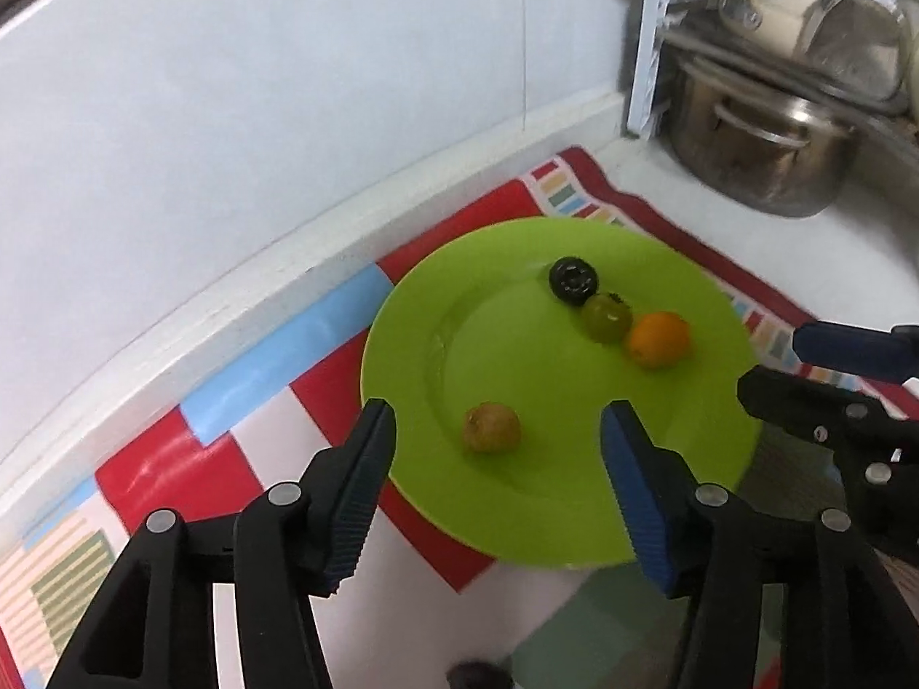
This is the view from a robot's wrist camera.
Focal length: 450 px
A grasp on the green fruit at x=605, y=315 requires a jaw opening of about three centimetres.
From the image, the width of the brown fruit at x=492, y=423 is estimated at three centimetres.
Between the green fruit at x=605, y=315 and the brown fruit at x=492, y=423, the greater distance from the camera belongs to the green fruit.
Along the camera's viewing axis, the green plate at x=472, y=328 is twenty-six centimetres out.
